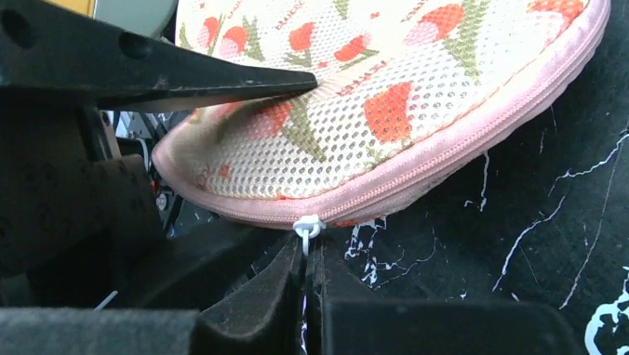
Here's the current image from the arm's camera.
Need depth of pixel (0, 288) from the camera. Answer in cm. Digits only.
9.2
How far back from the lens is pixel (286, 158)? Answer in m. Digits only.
0.136
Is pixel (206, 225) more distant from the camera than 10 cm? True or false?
true
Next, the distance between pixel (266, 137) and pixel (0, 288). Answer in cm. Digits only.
8.6
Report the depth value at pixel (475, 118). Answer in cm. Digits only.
10.8
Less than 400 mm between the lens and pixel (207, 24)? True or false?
true
